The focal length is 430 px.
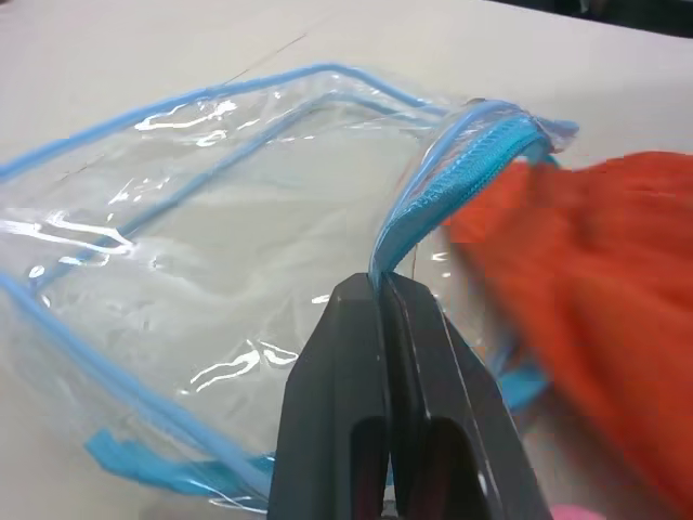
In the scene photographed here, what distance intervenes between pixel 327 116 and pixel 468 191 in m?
0.226

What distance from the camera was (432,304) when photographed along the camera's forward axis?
77mm

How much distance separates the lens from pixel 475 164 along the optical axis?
88 millimetres

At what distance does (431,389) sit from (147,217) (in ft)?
0.661

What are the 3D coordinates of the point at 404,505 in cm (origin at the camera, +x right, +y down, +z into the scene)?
(0.9, 3.7, 6.3)

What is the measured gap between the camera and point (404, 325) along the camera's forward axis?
0.071m

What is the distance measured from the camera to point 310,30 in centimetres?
45.9

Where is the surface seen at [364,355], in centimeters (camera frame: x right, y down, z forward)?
(0.3, 1.4, 6.5)

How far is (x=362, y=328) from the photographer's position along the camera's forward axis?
0.230 feet

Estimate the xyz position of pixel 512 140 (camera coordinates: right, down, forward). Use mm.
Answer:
(36, -27, 93)

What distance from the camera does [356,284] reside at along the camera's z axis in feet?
0.271

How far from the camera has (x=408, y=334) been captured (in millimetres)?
69

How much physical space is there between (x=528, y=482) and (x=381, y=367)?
0.079 feet

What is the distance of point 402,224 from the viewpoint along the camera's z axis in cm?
8.8

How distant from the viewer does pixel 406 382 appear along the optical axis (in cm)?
6.4
